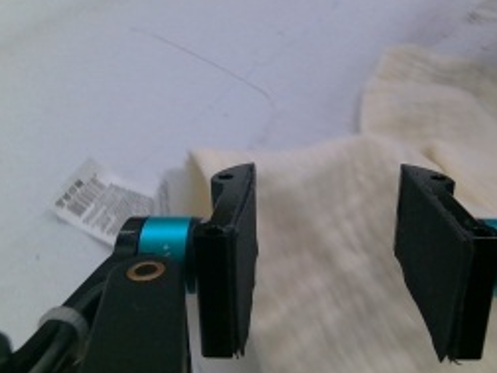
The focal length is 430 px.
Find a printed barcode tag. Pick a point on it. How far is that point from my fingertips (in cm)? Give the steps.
Where the fingertips would meet: at (325, 204), depth: about 11.2 cm
Printed barcode tag: at (95, 204), depth: about 19.4 cm
Forward = object depth - fingertip depth = 19.4 - 11.2 = 8.2 cm
Right of the fingertips: about -9.6 cm
Down from the fingertips: about 0.5 cm
Straight-line distance = sqrt(forward^2 + right^2 + down^2) = sqrt(8.2^2 + (-9.6)^2 + 0.5^2) = 12.6 cm
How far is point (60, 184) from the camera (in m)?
0.200
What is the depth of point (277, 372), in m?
0.150
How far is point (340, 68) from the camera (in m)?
0.278
